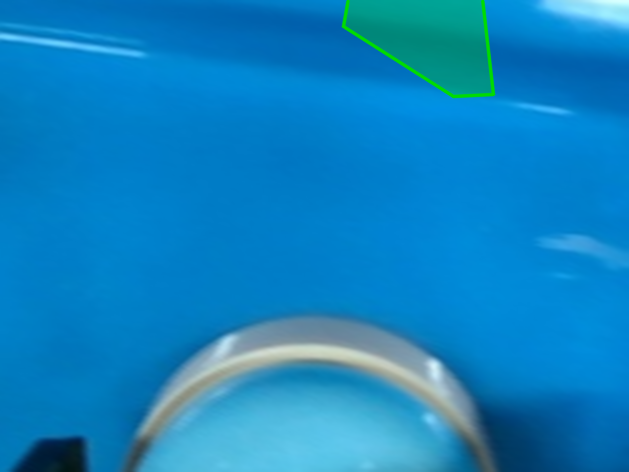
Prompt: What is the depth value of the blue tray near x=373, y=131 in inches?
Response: Depth: 6.2 inches.

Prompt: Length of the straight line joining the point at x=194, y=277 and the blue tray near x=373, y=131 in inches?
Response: Roughly 1.5 inches in a straight line.

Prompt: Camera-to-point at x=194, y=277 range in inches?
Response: Approximately 6.5 inches.

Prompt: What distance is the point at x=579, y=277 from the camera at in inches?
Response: Depth: 6.2 inches.

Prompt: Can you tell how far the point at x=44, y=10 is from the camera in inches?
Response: Close to 5.9 inches.

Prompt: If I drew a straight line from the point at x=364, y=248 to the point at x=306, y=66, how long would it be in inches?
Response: That's roughly 1.3 inches.

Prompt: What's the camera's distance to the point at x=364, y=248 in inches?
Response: Roughly 6.3 inches.

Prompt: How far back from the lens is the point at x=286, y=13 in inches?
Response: It's about 5.0 inches away.

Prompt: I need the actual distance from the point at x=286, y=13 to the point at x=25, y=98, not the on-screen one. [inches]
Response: Best guess: 2.2 inches.

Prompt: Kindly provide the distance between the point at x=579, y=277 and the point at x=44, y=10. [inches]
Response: Around 3.8 inches.

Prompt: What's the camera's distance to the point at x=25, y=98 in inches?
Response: Around 6.3 inches.

